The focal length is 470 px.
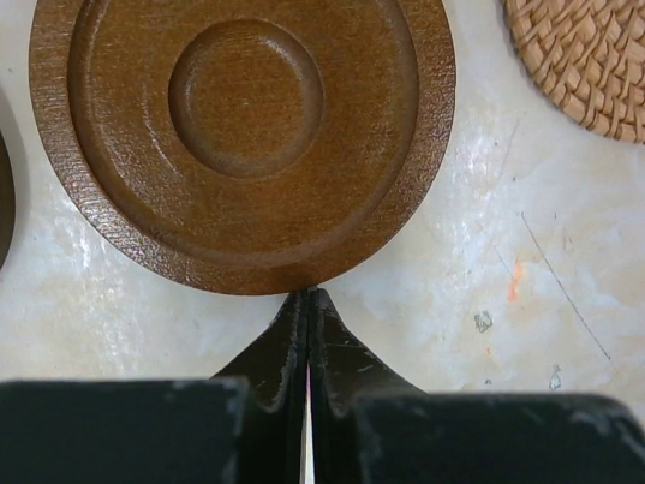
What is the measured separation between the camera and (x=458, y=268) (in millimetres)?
153

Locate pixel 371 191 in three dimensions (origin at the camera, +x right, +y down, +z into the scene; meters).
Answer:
(0.014, -0.014, 0.134)

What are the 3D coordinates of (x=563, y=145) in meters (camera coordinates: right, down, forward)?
(0.073, -0.029, 0.143)

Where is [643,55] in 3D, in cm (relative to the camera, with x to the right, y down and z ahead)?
(9.0, -5.2, 13.3)

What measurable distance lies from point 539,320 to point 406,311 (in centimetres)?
4.7

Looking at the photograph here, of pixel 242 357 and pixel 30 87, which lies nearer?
pixel 242 357

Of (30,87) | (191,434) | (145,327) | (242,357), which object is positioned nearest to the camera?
(191,434)

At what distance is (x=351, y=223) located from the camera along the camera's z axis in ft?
0.44

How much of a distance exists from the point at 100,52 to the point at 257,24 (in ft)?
0.14

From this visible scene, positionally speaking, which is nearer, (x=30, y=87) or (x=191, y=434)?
(x=191, y=434)

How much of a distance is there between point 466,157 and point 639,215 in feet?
0.20

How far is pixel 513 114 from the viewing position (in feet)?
0.46

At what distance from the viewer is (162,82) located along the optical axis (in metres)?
0.12

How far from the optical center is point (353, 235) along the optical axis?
0.14m

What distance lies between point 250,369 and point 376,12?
9.5cm

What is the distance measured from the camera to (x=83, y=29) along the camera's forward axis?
11.6 cm

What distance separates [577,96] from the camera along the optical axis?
13.5 cm

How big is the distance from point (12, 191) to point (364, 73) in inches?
4.17

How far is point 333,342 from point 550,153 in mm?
94

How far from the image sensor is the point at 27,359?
0.15 meters

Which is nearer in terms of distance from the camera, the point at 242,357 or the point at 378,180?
the point at 242,357

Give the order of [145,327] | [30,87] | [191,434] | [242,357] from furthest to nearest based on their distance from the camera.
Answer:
1. [145,327]
2. [30,87]
3. [242,357]
4. [191,434]

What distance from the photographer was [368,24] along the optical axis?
0.12 metres
